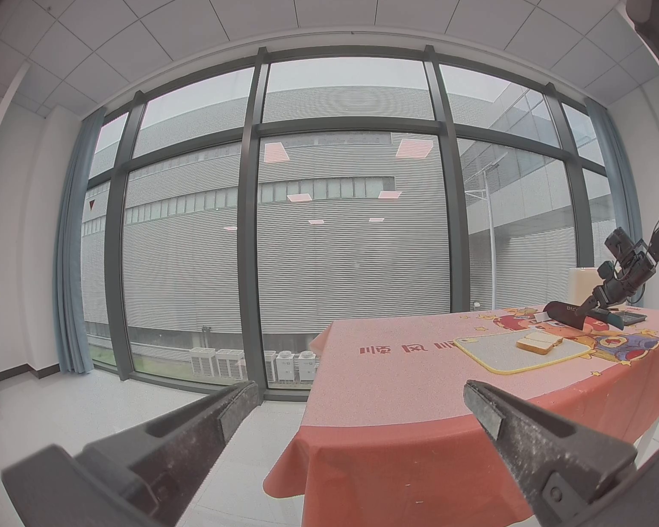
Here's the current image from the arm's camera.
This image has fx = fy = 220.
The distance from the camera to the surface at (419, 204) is 1.49 metres.
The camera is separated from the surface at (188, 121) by 1.61 metres.
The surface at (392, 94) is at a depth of 1.52 metres.
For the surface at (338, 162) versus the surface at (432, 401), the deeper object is the surface at (338, 162).
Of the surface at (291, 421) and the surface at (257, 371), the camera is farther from the surface at (257, 371).
